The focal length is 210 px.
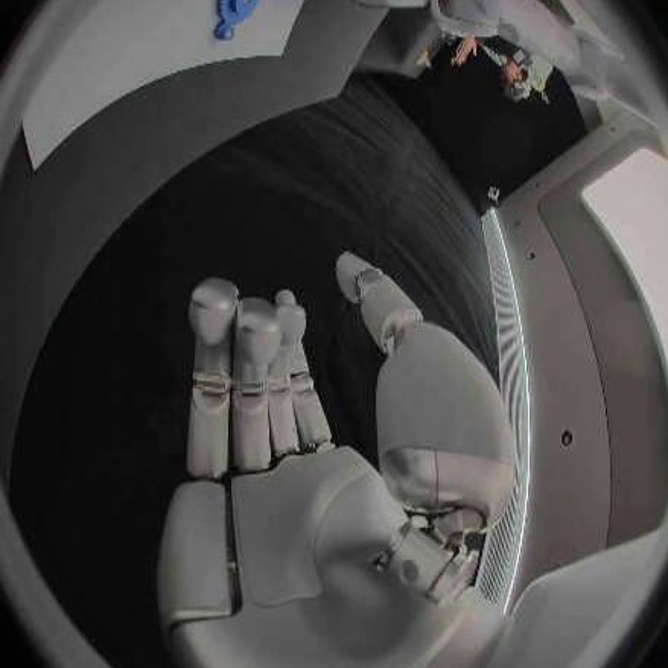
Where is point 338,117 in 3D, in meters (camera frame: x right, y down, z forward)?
(0.030, -1.194, 1.115)

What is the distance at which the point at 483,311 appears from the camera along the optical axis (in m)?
1.34

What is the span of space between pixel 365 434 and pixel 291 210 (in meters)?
0.66

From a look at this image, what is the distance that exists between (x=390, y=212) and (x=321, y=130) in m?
0.56

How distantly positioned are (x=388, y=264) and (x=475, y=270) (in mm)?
1195

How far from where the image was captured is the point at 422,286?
3.169ft

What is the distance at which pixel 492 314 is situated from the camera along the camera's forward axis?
1.46m

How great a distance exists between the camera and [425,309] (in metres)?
0.91

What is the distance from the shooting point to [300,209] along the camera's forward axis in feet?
2.34

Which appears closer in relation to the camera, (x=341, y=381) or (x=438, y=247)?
(x=341, y=381)

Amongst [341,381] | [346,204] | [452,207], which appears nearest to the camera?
[341,381]

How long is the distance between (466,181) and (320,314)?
314.8cm

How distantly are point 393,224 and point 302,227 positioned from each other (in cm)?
54.5

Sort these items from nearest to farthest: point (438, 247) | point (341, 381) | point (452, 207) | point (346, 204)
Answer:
point (341, 381) < point (346, 204) < point (438, 247) < point (452, 207)

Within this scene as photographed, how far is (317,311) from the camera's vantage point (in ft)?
2.04

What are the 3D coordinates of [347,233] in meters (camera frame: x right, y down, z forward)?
(0.056, -0.328, 0.799)

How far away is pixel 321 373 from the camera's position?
1.859ft

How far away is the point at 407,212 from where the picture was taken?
1122mm

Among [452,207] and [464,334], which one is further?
[452,207]

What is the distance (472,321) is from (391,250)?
732mm

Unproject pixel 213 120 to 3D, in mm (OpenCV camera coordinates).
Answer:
(-196, -277, 229)

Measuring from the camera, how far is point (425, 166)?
5.420 feet

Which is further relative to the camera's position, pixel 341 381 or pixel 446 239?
pixel 446 239
